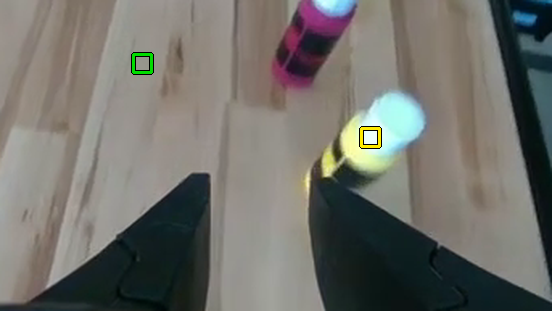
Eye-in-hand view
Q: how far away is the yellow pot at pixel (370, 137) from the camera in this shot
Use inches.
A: 10.8 inches
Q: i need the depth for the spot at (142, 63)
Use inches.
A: 13.9 inches
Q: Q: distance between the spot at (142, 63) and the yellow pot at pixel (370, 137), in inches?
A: 6.7 inches
